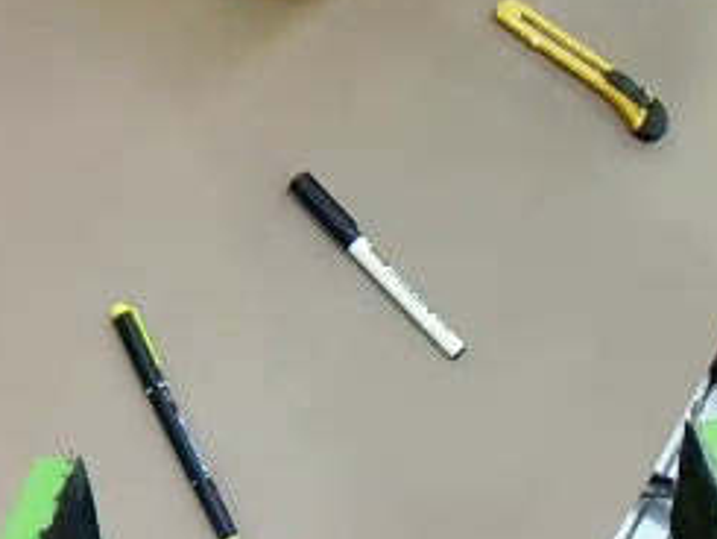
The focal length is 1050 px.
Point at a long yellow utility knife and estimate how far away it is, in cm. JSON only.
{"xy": [645, 118], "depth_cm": 71.3}
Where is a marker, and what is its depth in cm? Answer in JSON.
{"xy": [314, 197], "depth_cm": 60.3}
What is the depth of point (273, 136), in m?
0.63
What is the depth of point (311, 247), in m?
0.60
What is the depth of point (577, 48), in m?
0.73
